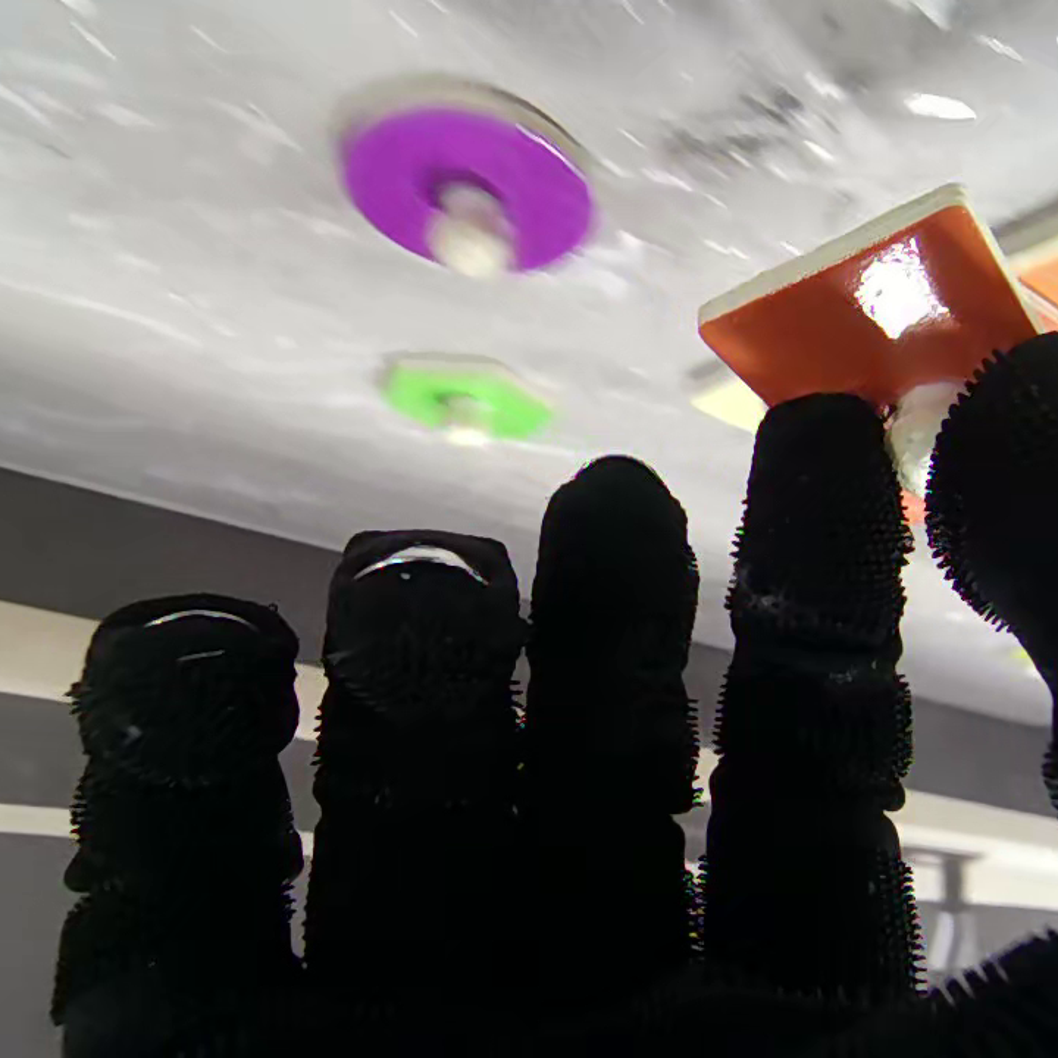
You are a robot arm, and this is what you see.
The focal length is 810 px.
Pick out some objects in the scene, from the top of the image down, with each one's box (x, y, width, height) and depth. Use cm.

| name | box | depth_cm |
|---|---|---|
| purple round puzzle piece | [341, 106, 253, 164] | 12.8 |
| green puzzle piece | [385, 360, 166, 81] | 21.1 |

